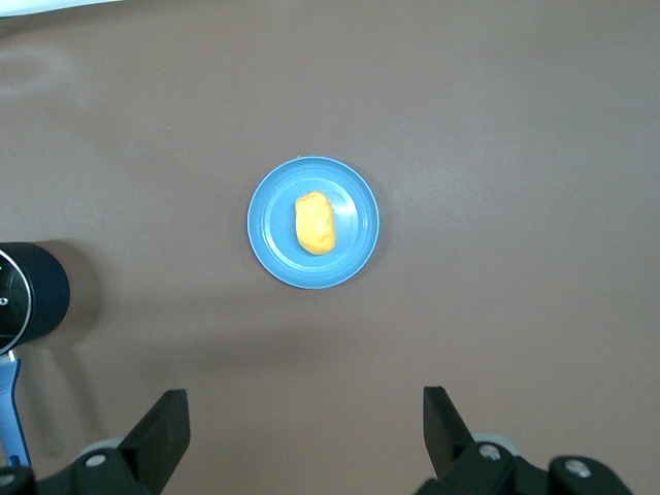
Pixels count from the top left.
the potato located at (316, 223) grip opening: 2 inches
straight-line distance the potato located at (316, 223) to the pot located at (32, 294): 16 inches
the pot located at (32, 294) distance to camera: 22 inches
the potato located at (316, 223) z distance from camera: 23 inches
the potato located at (316, 223) span: 4 inches
